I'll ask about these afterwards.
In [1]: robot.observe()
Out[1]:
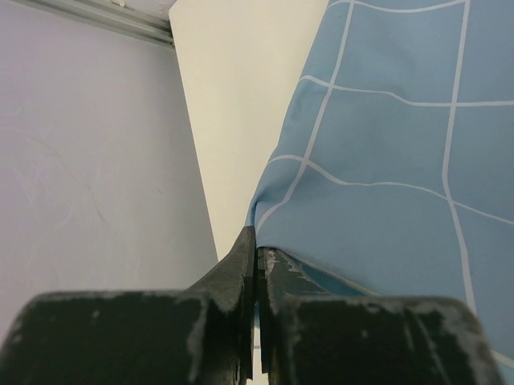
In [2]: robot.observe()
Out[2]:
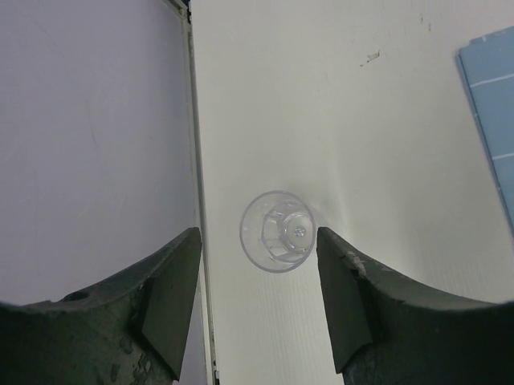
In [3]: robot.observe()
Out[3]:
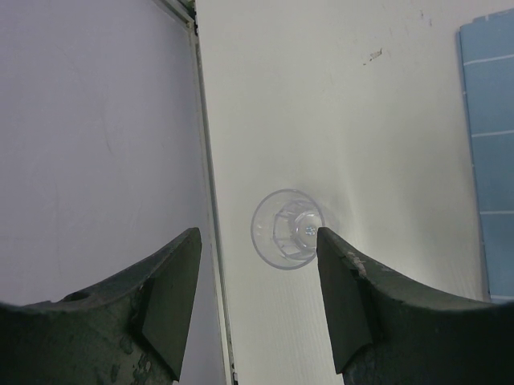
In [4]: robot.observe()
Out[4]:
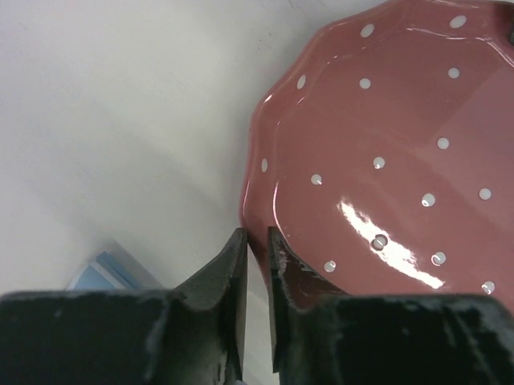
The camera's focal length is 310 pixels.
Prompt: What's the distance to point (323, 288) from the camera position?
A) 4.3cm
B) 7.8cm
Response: B)

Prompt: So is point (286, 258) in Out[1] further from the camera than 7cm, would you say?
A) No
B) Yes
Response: B)

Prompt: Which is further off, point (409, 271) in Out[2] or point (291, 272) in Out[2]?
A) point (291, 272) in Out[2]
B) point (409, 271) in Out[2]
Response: A)

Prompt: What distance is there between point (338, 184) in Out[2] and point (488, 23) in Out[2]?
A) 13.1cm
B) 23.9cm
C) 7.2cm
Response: B)

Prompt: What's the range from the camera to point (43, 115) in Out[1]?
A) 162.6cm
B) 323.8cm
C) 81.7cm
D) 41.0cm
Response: D)

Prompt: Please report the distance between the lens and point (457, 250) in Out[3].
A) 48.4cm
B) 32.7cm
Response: B)

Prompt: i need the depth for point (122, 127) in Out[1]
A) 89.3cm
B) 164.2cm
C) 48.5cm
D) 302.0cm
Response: C)

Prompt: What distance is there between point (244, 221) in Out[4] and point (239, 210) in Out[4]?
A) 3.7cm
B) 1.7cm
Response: B)

